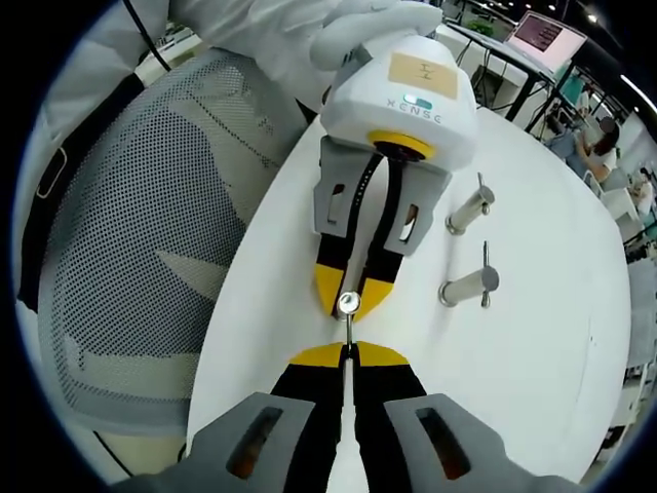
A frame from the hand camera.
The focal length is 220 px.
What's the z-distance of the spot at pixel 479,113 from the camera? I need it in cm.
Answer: 33.0
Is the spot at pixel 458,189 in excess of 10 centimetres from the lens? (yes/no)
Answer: yes
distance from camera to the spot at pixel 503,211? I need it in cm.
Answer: 23.2
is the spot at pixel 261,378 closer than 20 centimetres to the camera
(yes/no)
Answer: yes
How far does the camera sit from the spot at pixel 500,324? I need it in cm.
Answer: 17.7
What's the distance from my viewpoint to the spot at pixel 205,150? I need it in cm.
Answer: 18.1
